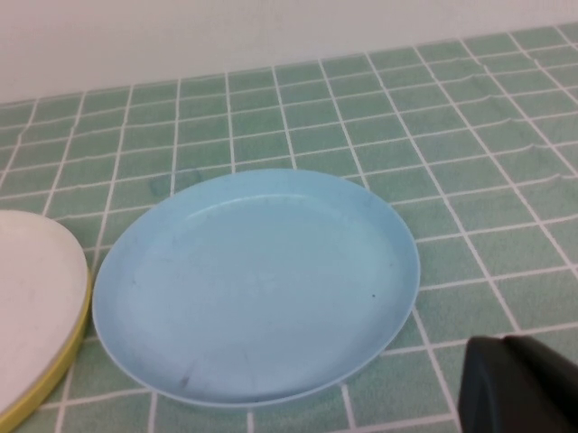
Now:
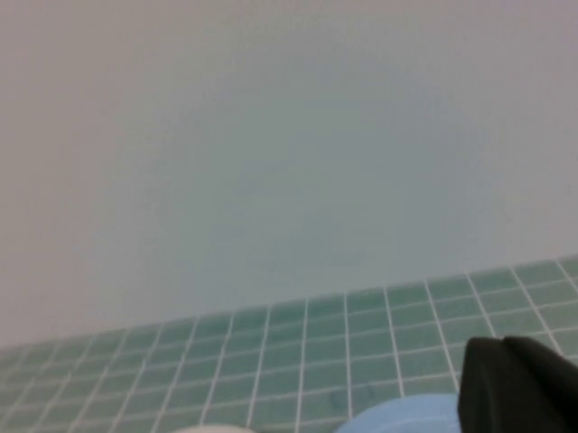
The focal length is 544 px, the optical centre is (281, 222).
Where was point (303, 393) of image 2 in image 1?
[117, 181]
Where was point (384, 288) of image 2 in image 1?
[226, 74]
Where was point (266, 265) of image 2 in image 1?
[77, 36]
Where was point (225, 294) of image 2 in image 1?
[25, 75]
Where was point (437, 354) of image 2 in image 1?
[277, 138]
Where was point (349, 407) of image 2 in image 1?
[172, 192]
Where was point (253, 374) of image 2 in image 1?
[57, 164]
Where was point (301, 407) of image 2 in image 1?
[113, 194]
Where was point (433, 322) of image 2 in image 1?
[278, 107]
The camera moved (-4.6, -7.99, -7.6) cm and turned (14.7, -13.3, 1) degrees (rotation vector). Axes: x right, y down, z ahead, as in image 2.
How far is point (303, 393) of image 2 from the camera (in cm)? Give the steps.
In image 1: (117, 181)
Lens distortion: small
Without the rotation = (117, 181) rotated by (-14.7, 13.3, -1) degrees = (248, 323)
Parallax in y = 323 - 393 = -70 px
Pixels from centre = 323 - 222 = 101 px
Depth = (focal length × move down - pixels from centre × move ahead) / parallax = (544 × (-7.99) - 101 × (-7.6)) / (-70) = (-4346.56 - (-767.6)) / (-70) = -3578.96 / (-70) = 51.1 cm
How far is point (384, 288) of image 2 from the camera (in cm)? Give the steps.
In image 1: (226, 74)
Lens distortion: small
Without the rotation = (226, 74) rotated by (-14.7, 13.3, -1) degrees = (352, 217)
Parallax in y = 217 - 288 = -71 px
Pixels from centre = 217 - 222 = -5 px
Depth = (focal length × move down - pixels from centre × move ahead) / parallax = (544 × (-7.99) - (-5) × (-7.6)) / (-71) = (-4346.56 - 38) / (-71) = -4384.56 / (-71) = 61.8 cm
